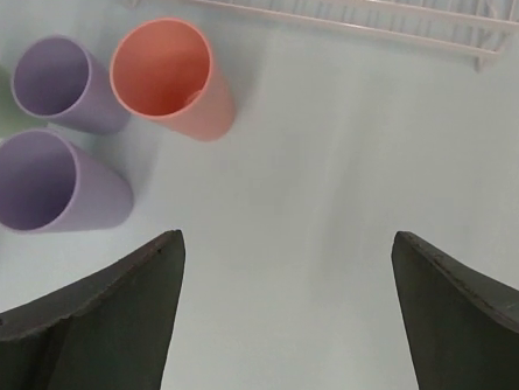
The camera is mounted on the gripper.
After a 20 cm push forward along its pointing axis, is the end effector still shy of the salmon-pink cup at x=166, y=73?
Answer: yep
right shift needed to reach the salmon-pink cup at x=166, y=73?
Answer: nope
